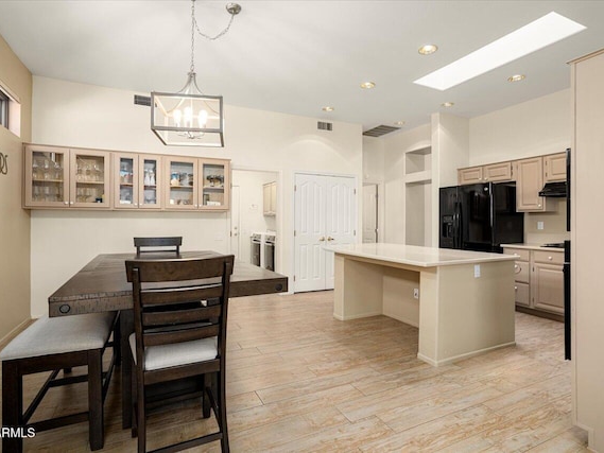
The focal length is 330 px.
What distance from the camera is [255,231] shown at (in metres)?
7.63

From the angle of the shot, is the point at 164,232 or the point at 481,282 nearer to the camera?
the point at 481,282

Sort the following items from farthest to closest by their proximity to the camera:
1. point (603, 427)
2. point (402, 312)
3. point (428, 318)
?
point (402, 312), point (428, 318), point (603, 427)

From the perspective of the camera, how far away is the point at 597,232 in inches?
66.7

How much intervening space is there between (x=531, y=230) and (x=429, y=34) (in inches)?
130

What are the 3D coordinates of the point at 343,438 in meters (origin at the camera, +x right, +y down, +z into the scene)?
(0.23, 1.16, 1.82)

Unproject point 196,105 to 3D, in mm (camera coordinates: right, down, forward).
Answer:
(-1056, -1214, 3339)

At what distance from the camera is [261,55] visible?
136 inches

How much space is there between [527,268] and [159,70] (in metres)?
5.13

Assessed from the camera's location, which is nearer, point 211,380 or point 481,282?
point 211,380

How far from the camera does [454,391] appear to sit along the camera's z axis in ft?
7.67

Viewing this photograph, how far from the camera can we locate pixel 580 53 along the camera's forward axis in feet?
11.3

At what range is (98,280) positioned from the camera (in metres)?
1.89

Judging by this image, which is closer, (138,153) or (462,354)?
(462,354)

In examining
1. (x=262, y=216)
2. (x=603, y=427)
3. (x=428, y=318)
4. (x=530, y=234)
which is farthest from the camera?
(x=262, y=216)

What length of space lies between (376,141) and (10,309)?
6276 millimetres

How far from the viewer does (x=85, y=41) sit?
3.19m

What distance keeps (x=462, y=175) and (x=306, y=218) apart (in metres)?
2.63

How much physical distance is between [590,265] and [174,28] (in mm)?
3512

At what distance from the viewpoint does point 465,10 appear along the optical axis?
2748 millimetres

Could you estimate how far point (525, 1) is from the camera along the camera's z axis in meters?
2.63

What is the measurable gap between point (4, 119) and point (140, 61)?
1537 millimetres

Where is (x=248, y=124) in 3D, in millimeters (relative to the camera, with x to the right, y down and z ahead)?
(-814, -1560, 5099)
